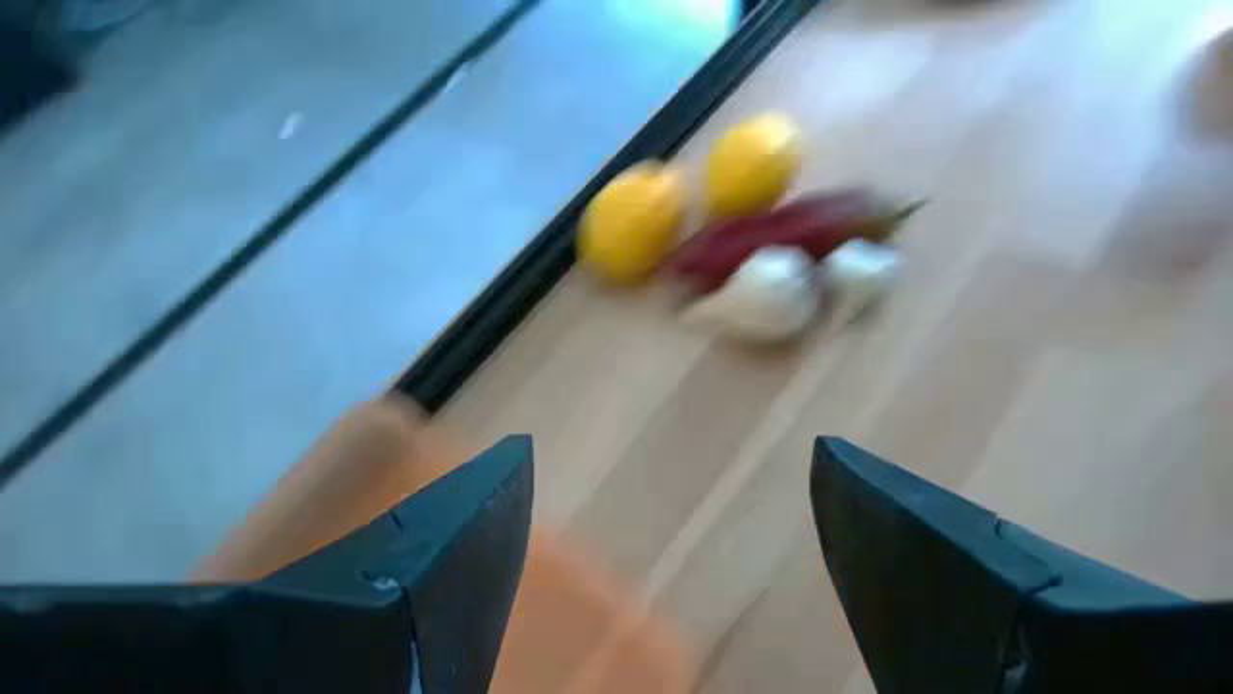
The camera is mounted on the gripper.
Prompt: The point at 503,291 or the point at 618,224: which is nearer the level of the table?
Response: The point at 503,291.

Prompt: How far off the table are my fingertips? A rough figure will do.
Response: ~202 mm.

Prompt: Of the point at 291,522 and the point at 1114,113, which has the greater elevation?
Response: The point at 291,522.

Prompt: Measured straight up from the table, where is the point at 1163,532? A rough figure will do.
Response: ~0 mm.

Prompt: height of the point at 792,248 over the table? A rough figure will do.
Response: ~27 mm.

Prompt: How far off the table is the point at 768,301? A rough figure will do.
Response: ~33 mm.

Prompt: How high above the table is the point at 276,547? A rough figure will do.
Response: ~51 mm.

